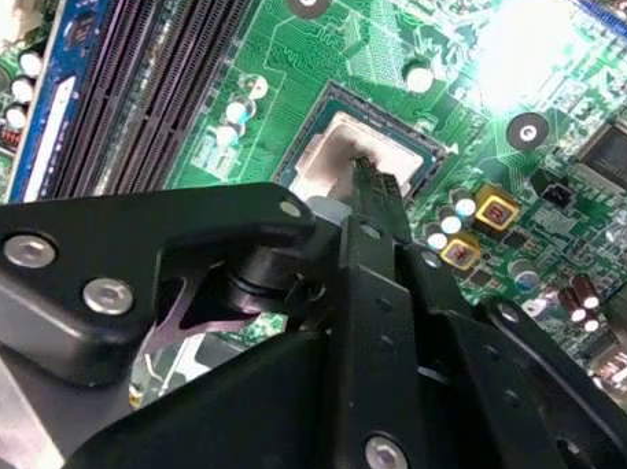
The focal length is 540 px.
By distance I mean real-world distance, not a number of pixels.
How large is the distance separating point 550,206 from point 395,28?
77 mm

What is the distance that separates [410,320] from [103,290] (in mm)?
50

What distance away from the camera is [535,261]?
185 millimetres

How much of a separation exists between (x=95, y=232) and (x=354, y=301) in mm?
42

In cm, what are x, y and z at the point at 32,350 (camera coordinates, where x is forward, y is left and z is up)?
(6.9, 3.6, -1.5)

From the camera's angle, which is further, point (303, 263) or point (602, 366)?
point (602, 366)

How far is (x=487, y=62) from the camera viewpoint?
5.95 inches

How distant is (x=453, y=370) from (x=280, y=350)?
0.030m

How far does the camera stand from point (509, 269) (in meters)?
0.187

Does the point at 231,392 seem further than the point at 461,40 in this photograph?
No

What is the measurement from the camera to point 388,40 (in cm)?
15.0

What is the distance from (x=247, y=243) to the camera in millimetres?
104

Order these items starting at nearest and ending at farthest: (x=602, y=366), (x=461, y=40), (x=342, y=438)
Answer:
(x=342, y=438)
(x=461, y=40)
(x=602, y=366)

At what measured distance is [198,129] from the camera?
0.168m

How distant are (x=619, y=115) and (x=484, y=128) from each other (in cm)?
3.9

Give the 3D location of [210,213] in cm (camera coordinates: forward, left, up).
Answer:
(9.9, 1.9, 0.4)

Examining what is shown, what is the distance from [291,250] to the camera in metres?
0.110

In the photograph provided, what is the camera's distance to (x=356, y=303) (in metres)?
0.090

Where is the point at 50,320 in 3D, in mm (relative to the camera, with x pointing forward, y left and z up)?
(66, 32, -10)

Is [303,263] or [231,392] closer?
[231,392]

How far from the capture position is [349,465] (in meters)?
0.061

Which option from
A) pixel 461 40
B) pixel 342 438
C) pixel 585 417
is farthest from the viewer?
pixel 461 40

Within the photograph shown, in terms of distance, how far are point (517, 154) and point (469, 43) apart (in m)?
0.038
